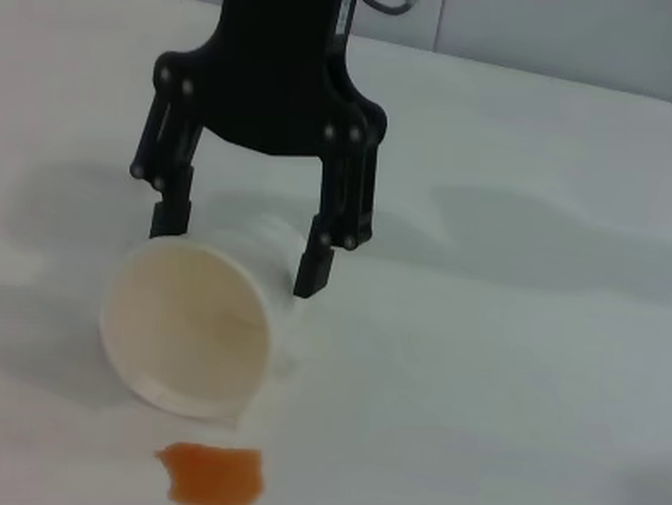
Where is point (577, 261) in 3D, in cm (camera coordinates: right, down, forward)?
(13.6, 0.5, 58.3)

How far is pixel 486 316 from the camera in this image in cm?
51.2

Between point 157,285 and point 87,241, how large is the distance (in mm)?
129

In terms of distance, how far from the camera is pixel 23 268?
48.1 centimetres

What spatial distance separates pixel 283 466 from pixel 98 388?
0.083m

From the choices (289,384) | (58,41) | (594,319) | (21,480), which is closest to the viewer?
(21,480)

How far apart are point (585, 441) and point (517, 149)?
0.327m

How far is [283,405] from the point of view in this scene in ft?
1.383

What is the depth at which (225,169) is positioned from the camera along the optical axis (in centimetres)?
61.4

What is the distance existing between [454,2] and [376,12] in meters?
0.066

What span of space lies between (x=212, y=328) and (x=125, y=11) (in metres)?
0.509

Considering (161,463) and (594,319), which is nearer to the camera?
(161,463)

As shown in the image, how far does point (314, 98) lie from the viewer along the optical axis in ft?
1.302

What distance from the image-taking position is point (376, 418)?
42.3cm

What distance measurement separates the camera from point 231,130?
410 mm

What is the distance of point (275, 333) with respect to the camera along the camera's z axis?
38.4 centimetres

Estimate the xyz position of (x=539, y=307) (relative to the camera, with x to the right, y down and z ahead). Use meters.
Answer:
(0.104, 0.028, 0.528)

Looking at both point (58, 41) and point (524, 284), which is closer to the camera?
point (524, 284)

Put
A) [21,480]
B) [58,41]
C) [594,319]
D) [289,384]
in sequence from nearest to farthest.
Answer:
[21,480] → [289,384] → [594,319] → [58,41]

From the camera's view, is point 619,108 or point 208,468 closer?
point 208,468

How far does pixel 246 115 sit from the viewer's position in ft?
1.331

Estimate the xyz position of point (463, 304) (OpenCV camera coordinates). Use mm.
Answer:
(64, 26, 519)

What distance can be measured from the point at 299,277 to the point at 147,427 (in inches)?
3.37
